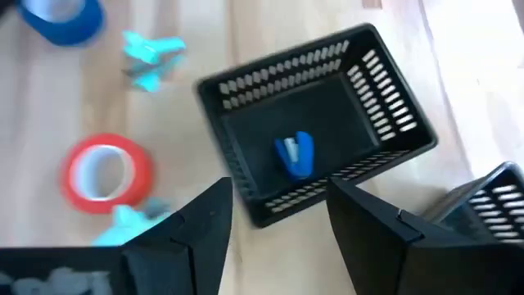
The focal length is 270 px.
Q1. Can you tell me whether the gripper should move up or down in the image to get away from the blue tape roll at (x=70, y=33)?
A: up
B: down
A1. B

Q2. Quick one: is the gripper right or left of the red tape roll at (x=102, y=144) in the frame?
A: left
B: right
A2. B

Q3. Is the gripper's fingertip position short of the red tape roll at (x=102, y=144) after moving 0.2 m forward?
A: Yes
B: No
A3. B

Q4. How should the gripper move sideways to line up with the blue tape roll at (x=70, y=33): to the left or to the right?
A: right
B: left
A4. B

